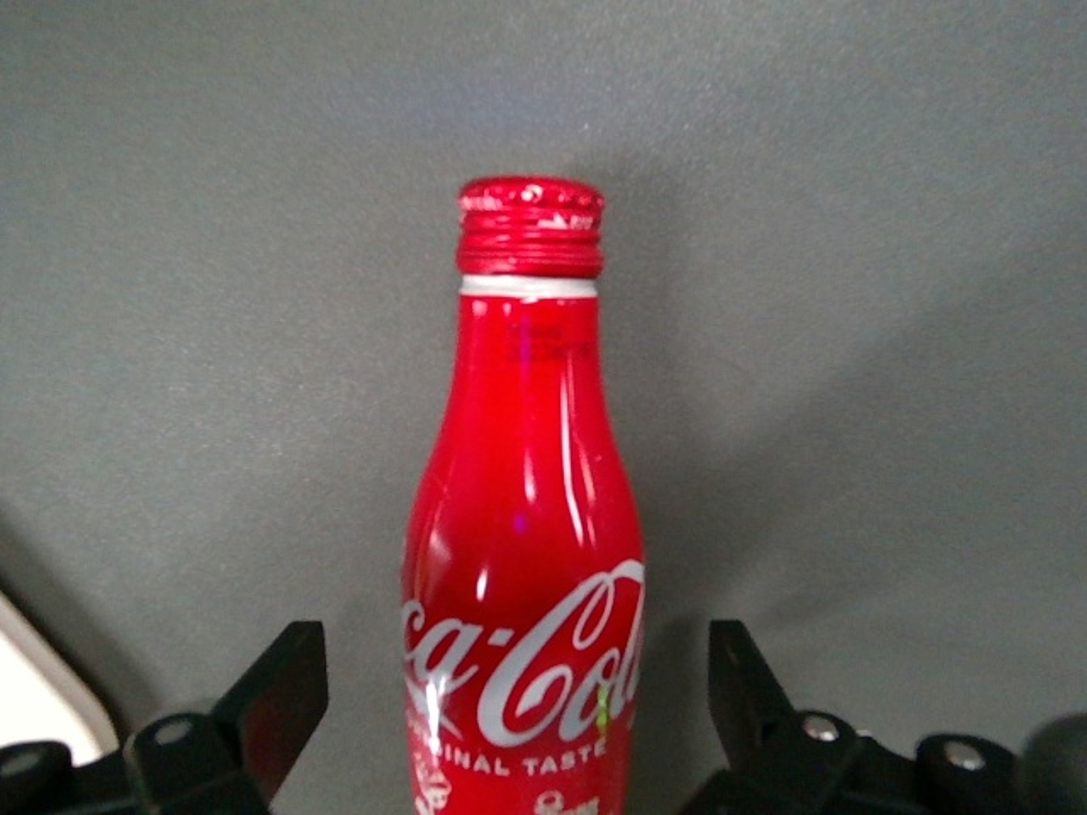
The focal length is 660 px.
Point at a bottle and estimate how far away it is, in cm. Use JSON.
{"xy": [522, 547], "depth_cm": 11.0}
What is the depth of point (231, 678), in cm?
17.9
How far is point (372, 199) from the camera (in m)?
0.15
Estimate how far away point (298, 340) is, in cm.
16.0
